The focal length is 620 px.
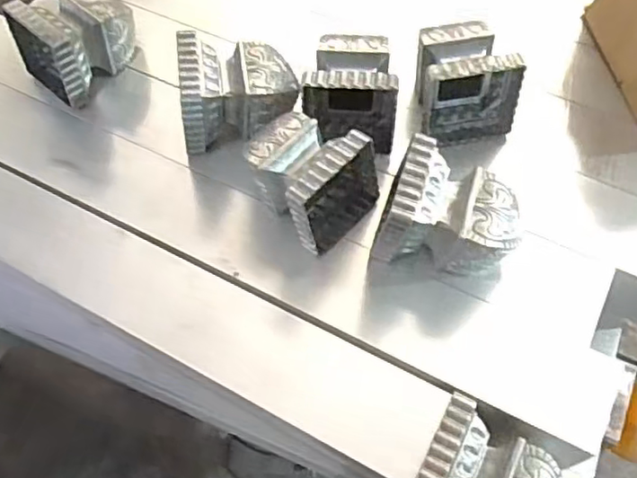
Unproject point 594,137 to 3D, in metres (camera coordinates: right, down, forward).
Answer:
(0.366, -0.136, 0.820)

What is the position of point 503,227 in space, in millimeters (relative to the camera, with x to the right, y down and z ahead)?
(184, -12, 617)

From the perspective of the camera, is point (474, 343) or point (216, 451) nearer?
point (474, 343)

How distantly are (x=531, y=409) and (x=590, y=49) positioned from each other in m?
0.472

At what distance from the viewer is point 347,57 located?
728mm

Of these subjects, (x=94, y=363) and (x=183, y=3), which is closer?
(x=94, y=363)

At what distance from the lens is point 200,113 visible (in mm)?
696

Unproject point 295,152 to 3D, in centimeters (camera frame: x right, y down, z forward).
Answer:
(-2.5, -9.4, 65.8)

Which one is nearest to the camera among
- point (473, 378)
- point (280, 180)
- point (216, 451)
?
point (280, 180)

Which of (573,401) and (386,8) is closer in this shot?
(573,401)

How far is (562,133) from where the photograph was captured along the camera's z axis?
2.888ft

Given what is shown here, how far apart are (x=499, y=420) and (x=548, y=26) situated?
62.2 cm

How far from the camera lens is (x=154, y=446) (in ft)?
4.400

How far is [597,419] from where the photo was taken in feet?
2.185

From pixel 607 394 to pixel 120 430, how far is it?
1066mm

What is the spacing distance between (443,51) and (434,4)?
27.0 centimetres

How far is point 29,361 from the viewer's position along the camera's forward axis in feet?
4.624

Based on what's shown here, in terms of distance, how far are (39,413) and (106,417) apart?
16.1 cm

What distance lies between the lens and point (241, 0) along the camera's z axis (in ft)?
2.972

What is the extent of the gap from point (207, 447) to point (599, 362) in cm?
92.8

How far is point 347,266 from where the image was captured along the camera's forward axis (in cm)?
73.3

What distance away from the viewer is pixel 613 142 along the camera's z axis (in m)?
0.797

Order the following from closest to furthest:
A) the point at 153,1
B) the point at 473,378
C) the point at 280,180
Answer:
the point at 280,180 → the point at 473,378 → the point at 153,1
